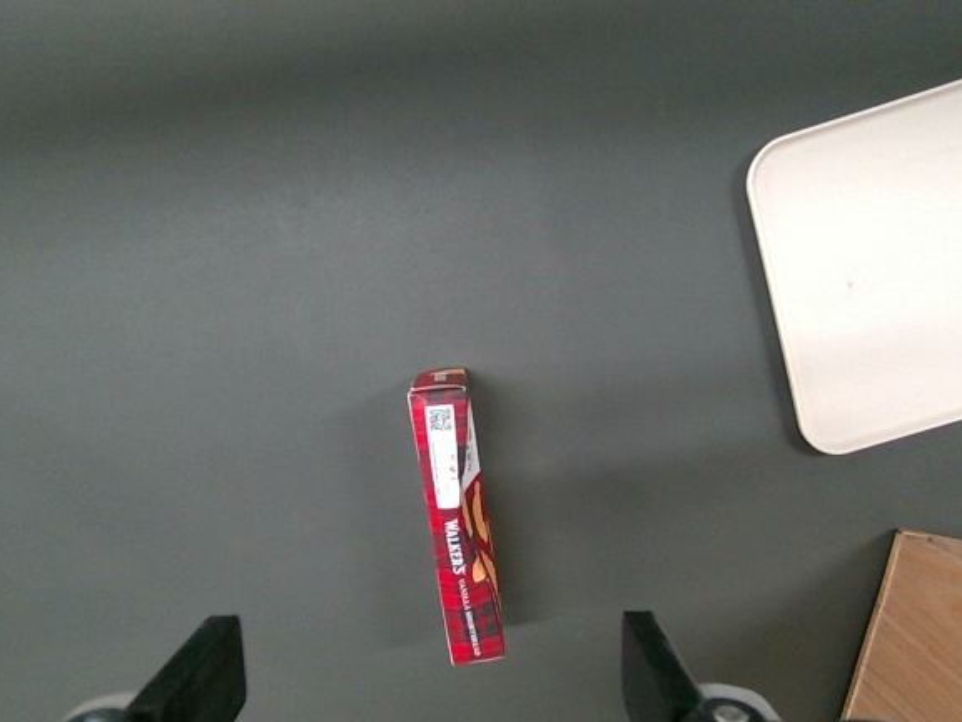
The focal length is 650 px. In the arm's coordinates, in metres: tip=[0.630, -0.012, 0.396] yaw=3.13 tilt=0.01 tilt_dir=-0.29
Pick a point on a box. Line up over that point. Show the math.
Box: at (458, 517)
Spot straight below the gripper: (460, 416)
Offset right in the picture ≈ -0.002 m
Offset up in the picture ≈ -0.072 m
Picture right, in the arm's axes = (cos(yaw), sin(yaw)) = (cos(3.13), sin(3.13)) = (-1.000, 0.012)
Picture up, in the arm's axes = (-sin(yaw), cos(yaw)) = (-0.012, -1.000)
Move = offset right × picture right + offset up × picture up = -0.002 × (-1.000, 0.012) + (-0.072) × (-0.012, -1.000) = (0.003, 0.072) m
New position = tip + move = (0.630, -0.012) + (0.003, 0.072) = (0.633, 0.060) m
Length of the move = √(0.003² + 0.072²) = 0.072 m
Lined up already (within 0.02 m)? 0.072 ≥ 0.02, so no
